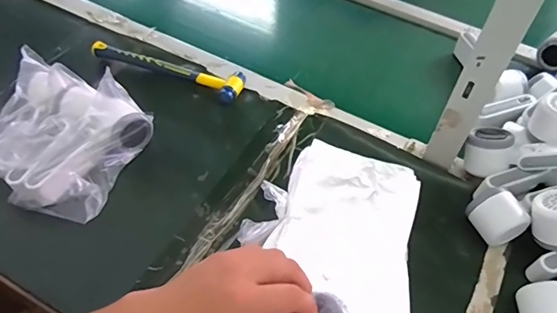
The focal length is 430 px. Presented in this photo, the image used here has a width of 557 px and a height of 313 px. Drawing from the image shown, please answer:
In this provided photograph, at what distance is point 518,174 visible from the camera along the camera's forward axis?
0.539 m

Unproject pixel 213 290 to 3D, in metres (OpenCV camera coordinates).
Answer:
(-0.046, 0.096, 0.304)

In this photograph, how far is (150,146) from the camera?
619 mm

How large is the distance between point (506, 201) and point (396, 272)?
0.539ft

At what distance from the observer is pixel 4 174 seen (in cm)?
52.7

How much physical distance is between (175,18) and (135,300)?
2.092 m

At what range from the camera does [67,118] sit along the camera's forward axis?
57.5cm

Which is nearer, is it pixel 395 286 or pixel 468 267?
pixel 395 286

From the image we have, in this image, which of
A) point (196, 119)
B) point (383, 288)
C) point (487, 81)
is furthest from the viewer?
point (196, 119)

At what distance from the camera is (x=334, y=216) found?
0.484m

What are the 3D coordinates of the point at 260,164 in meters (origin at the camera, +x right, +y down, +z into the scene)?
(-0.023, 0.013, 0.597)

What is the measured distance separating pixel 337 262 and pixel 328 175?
0.358ft

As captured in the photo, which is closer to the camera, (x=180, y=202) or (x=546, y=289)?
(x=546, y=289)

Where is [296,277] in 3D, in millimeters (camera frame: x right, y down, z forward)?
(15, 94, 327)

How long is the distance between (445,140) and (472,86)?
89mm

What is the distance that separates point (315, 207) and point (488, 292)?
8.97 inches

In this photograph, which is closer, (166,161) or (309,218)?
(309,218)

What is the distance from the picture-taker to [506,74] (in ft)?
2.177

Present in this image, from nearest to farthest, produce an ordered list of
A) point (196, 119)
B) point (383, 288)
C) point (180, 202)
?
point (383, 288)
point (180, 202)
point (196, 119)

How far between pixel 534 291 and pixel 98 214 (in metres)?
0.514

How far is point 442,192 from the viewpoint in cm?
56.6

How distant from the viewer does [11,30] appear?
77.8cm

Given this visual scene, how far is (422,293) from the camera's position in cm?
47.4
